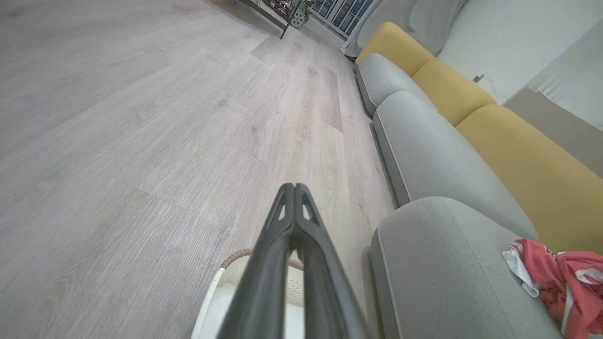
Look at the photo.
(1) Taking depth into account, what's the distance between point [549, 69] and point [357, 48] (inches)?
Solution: 83.2
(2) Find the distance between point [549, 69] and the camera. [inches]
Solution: 65.2
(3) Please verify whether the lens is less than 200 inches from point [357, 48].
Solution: Yes
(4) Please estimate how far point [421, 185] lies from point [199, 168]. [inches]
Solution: 35.6
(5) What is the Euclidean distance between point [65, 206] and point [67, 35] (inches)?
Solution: 27.8
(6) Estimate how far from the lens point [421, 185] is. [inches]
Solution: 40.0
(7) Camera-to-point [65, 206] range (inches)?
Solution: 17.6
